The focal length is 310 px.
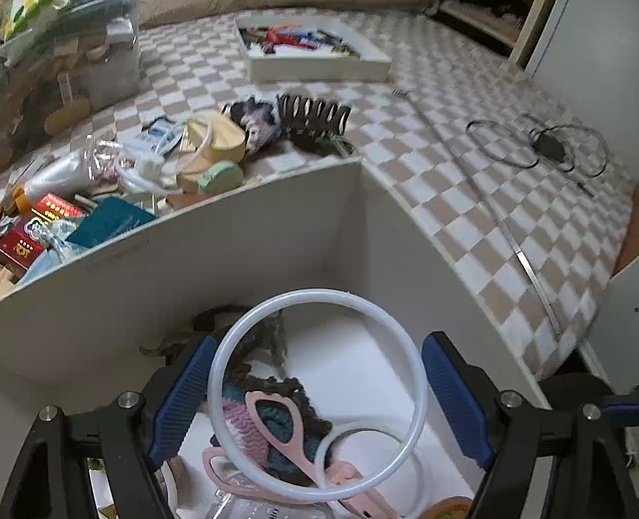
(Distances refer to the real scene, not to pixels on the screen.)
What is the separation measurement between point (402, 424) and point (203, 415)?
5.57 inches

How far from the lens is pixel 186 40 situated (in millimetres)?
549

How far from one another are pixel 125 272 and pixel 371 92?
0.510 meters

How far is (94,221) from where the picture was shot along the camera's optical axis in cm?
17.0

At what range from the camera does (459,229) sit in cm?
32.1

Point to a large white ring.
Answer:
(413,377)

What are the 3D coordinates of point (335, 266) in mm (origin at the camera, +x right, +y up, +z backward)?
(12, -5, -236)

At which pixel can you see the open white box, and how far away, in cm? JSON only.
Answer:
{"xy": [219, 271], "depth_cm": 17.3}

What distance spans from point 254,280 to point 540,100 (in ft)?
3.362

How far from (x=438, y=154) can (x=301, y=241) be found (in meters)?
0.312

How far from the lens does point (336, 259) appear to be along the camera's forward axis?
0.753 feet

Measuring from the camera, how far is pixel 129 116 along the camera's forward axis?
0.368 meters

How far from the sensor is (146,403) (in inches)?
2.81

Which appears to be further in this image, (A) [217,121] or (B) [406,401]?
(A) [217,121]

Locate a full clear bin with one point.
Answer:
(47, 74)

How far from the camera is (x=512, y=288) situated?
0.278 m

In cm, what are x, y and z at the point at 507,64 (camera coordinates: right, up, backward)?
(68.8, 70.7, -81.0)

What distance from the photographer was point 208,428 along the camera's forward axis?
0.583 ft

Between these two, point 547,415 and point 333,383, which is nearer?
point 547,415
